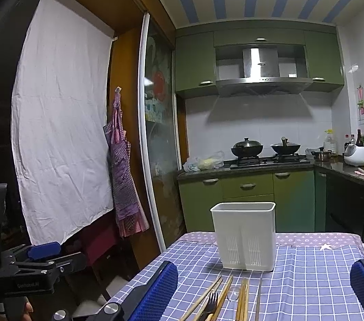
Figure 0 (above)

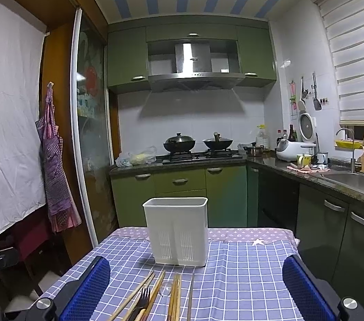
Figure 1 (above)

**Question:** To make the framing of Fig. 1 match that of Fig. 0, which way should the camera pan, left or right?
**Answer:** left

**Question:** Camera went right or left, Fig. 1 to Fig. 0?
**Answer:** left

